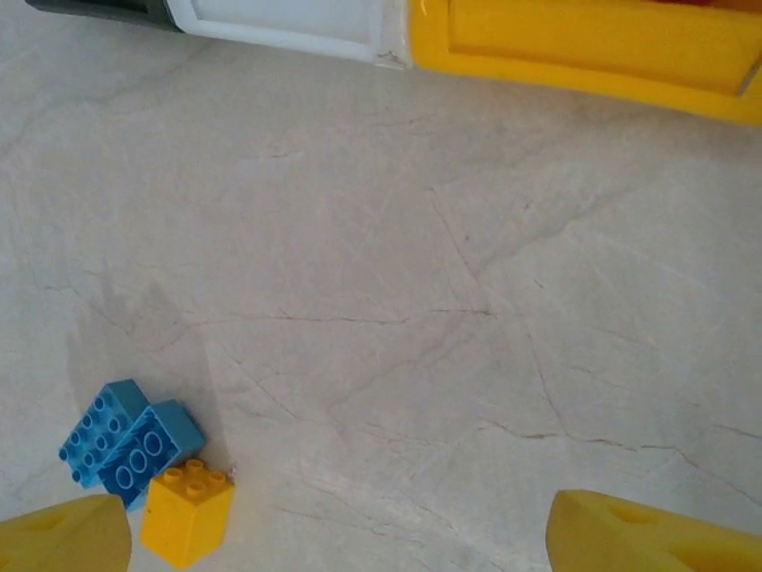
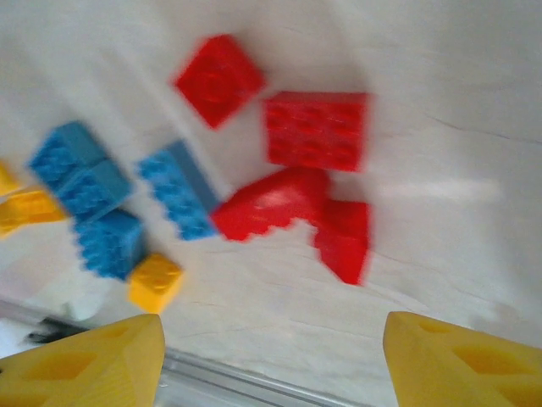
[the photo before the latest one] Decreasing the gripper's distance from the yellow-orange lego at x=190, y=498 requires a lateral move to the left.
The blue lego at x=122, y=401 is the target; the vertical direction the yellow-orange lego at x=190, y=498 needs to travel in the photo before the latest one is up.
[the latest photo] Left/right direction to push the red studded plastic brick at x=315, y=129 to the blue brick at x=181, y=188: left.
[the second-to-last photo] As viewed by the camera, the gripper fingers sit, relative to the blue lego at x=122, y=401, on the right.
